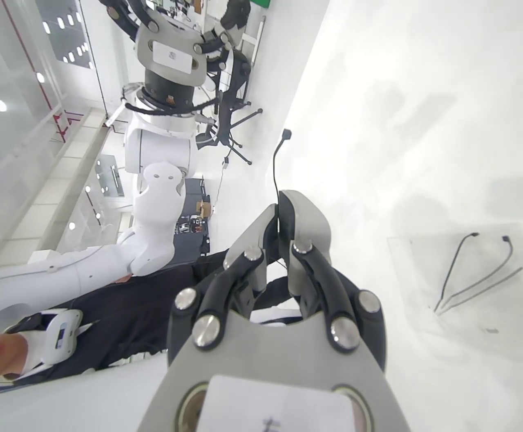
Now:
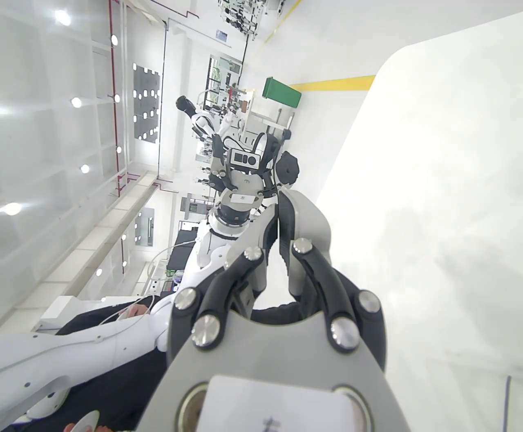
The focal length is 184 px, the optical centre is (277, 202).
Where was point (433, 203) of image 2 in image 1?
[421, 73]
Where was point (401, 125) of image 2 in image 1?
out of view
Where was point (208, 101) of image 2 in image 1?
[148, 0]
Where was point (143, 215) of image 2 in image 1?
[103, 163]
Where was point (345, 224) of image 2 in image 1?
[318, 129]
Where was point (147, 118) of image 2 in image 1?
[66, 27]
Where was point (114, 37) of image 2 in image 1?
out of view
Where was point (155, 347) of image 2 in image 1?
[129, 273]
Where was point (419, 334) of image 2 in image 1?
[381, 221]
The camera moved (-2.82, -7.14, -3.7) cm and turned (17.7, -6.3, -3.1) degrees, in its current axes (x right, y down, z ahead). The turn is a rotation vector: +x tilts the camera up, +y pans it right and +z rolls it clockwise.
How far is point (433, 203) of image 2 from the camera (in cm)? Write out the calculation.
In image 1: (421, 73)
Lens distortion: small
With the camera's turn undone = (421, 73) rotated by (-17.7, 6.3, 3.1) degrees = (437, 145)
Shift in y = 145 - 203 = -58 px
Pixels from centre = 145 - 202 = -57 px
Depth = (focal length * move down - pixels from centre * move ahead) / shift = (184 * (-7.14) - (-57) * (-3.7)) / (-58) = (-1313.76 - 210.9) / (-58) = -1524.66 / (-58) = 26.3 cm
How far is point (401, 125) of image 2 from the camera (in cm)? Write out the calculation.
In image 1: out of view, so can't triangulate
Depth by eye: about 32.2 cm
